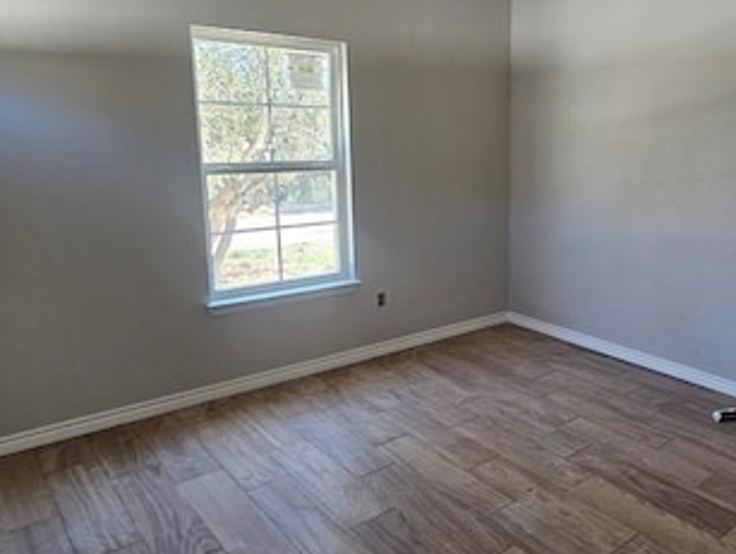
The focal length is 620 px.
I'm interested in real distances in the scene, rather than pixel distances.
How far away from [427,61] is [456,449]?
256cm

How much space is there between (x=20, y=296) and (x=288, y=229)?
1.35 meters

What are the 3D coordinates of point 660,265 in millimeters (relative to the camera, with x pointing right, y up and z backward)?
(1846, 74, -3597)

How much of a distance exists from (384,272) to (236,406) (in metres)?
1.23

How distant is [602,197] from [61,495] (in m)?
3.27

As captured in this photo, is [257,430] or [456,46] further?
[456,46]

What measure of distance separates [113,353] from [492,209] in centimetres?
262

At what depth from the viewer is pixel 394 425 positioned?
10.9 ft

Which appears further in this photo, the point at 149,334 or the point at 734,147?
the point at 149,334

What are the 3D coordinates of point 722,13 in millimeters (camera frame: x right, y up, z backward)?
(1951, 1462, -3001)

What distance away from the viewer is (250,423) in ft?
11.5

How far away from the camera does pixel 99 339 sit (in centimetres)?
349

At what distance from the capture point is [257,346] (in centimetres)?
394

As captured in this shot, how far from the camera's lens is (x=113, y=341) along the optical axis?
353cm

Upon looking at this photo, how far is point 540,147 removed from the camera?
4.36m

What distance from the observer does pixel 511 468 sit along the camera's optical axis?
2.80 meters

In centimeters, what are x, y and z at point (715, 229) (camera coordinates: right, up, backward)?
(202, 28, -324)

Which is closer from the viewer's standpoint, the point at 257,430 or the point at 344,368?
the point at 257,430

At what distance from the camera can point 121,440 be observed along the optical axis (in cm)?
345

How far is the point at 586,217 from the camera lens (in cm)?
409

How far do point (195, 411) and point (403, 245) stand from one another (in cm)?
160
